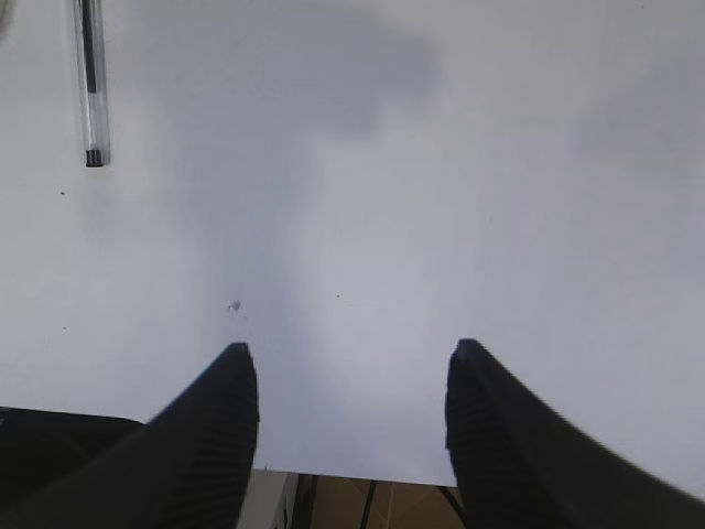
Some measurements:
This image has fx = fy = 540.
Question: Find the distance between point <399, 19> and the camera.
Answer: It's roughly 273 millimetres from the lens.

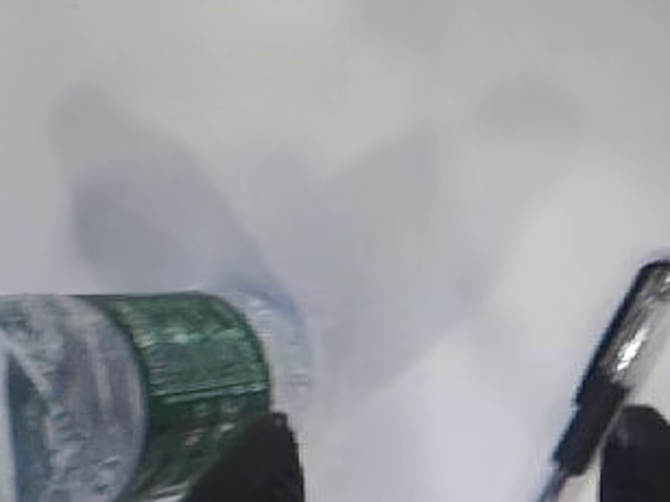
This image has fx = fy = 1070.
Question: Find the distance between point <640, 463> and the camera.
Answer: It's roughly 100 millimetres from the lens.

